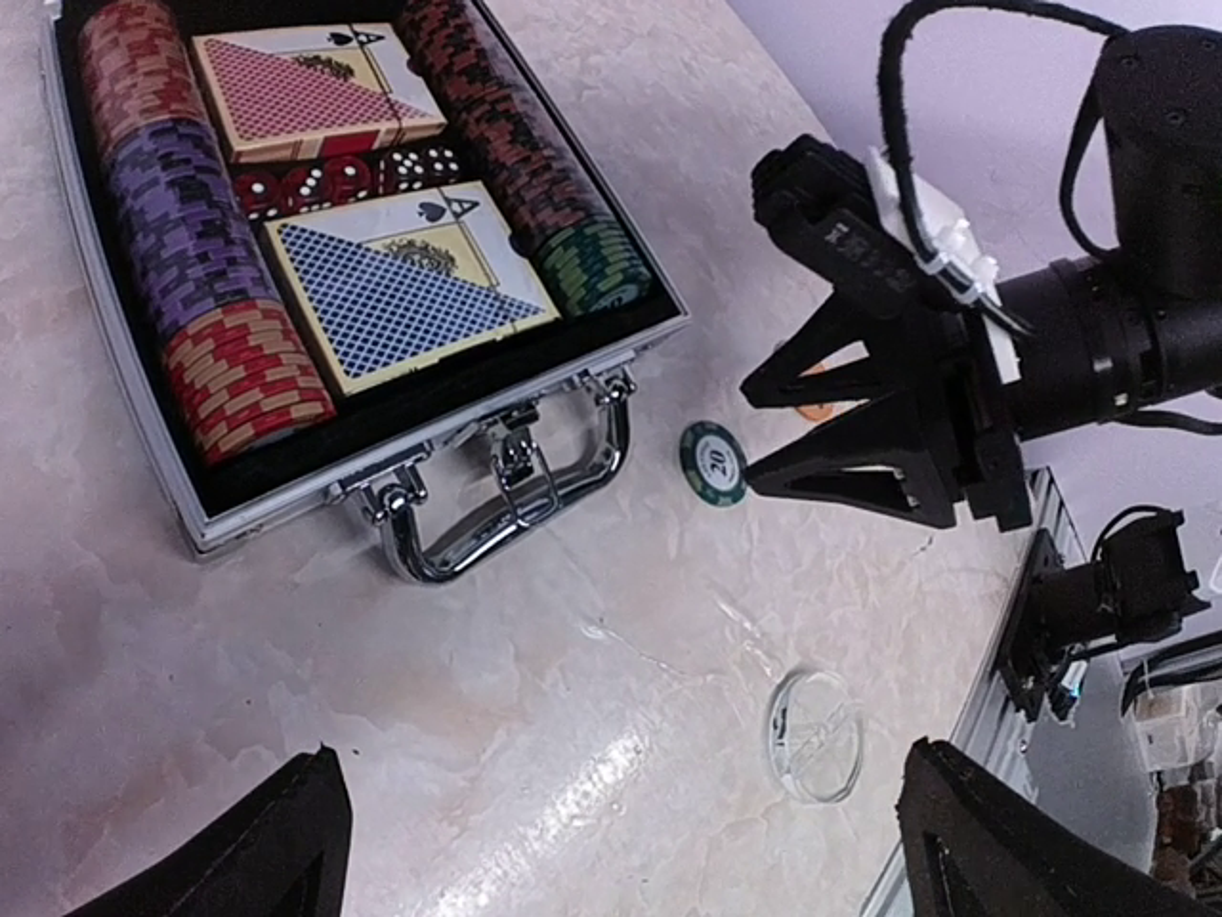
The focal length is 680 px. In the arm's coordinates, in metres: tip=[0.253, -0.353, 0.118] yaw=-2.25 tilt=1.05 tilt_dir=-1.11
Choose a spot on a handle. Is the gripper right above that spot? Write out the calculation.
Handle: at (531, 497)
Where the gripper would land: (398, 773)
Offset right in the picture ≈ 0.035 m
Offset up in the picture ≈ 0.092 m
Picture right, in the arm's axes = (cos(yaw), sin(yaw)) = (cos(-2.25), sin(-2.25)) = (-0.628, -0.778)
Picture up, in the arm's axes = (-sin(yaw), cos(yaw)) = (0.778, -0.628)
Move = offset right × picture right + offset up × picture up = 0.035 × (-0.628, -0.778) + 0.092 × (0.778, -0.628) = (0.050, -0.085) m
Target = tip + move = (0.253, -0.353) + (0.050, -0.085) = (0.303, -0.438) m
Length of the move = √(0.050² + (-0.085)²) = 0.099 m
Lined up (within 0.02 m)? 0.099 ≥ 0.02, so no
